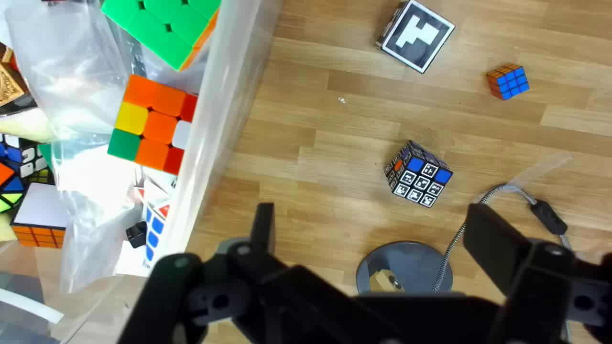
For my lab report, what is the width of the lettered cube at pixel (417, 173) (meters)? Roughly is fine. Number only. 0.08
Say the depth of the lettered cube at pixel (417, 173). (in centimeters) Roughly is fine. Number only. 43
